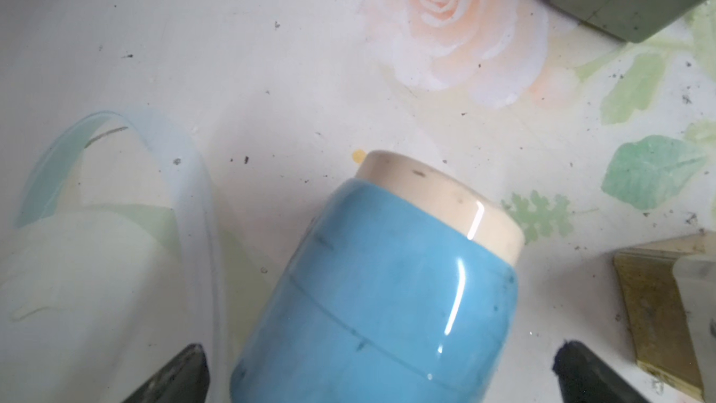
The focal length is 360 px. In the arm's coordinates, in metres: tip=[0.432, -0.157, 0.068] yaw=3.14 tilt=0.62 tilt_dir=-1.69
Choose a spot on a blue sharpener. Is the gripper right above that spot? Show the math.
Blue sharpener: at (374, 324)
Spot straight below the gripper: (388, 366)
Gap right in the picture ≈ -0.005 m
Gap up in the picture ≈ 0.016 m
Picture right, in the arm's axes = (cos(yaw), sin(yaw)) = (cos(3.14), sin(3.14)) = (-1.000, 0.002)
Picture up, in the arm's axes = (-sin(yaw), cos(yaw)) = (-0.002, -1.000)
Move = gap right × picture right + gap up × picture up = -0.005 × (-1.000, 0.002) + 0.016 × (-0.002, -1.000) = (0.005, -0.016) m
Target = tip + move = (0.432, -0.157) + (0.005, -0.016) = (0.437, -0.173) m
Distance to move = √(0.005² + (-0.016)²) = 0.017 m
Lined up (within 0.02 m)? 0.017 < 0.02, so yes
